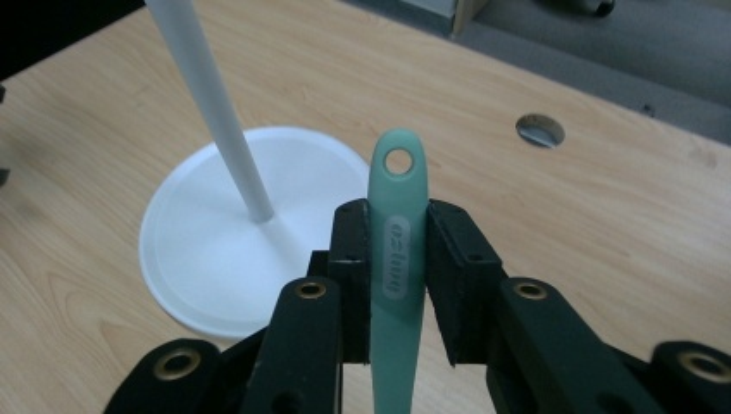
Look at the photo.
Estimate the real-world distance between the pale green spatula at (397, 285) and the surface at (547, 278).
23.4 cm
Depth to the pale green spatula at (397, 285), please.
11.0 cm
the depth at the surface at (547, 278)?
29.7 cm
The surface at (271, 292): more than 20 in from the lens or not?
nope
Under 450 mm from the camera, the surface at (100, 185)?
yep
